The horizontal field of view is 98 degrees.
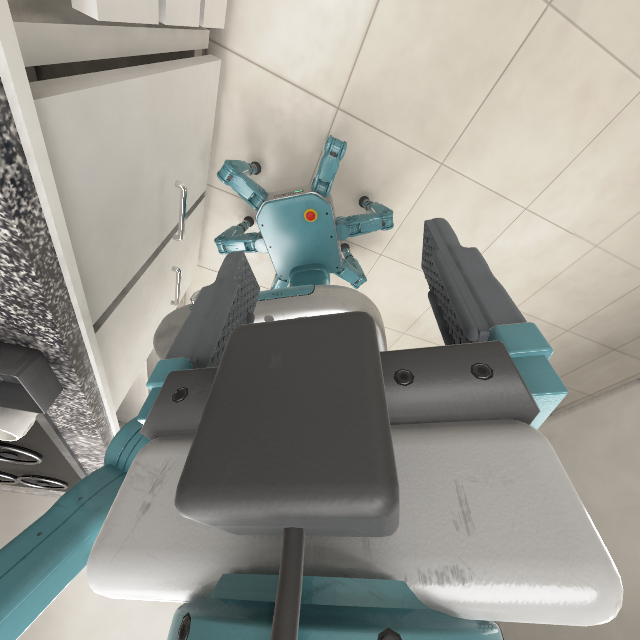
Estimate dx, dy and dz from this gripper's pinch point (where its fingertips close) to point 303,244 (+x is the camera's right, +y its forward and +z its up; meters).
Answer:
(-0.071, 0.914, 0.256)

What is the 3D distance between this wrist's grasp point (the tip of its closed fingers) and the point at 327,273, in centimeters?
98.1

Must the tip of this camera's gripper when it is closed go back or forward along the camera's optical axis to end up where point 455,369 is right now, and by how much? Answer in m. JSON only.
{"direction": "back", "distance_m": 0.088}

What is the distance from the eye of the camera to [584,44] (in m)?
0.845

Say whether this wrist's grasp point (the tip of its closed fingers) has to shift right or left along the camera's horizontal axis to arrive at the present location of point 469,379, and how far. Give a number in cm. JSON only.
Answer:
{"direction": "right", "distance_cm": 2.7}

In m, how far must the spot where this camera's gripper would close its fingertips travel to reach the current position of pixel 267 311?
0.357

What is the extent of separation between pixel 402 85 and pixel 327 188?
0.419 m

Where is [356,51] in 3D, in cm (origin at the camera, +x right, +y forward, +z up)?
(11.5, 87.3, 84.4)

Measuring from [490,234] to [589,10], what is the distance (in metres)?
0.699

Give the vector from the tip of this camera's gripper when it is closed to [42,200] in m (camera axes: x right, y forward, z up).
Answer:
(-0.369, 0.208, 0.122)

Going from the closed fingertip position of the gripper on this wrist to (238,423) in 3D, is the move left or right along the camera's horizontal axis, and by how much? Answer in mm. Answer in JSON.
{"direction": "left", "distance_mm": 20}

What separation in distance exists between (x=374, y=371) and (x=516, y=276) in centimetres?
176.1

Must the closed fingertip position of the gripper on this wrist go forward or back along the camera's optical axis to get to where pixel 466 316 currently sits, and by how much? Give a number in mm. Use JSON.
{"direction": "back", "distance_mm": 64}

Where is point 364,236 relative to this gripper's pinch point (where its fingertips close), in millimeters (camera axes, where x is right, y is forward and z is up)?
(205, 1170, 364)

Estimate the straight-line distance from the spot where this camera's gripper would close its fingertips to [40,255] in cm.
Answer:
47.1

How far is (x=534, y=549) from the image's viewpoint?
43 millimetres

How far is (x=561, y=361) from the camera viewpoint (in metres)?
1.961

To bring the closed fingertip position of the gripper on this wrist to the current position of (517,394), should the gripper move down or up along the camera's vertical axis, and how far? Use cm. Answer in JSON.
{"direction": "down", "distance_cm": 5.0}

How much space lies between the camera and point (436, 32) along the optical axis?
2.747 feet

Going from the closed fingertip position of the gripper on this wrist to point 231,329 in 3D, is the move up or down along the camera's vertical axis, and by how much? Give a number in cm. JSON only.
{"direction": "down", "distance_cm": 3.9}
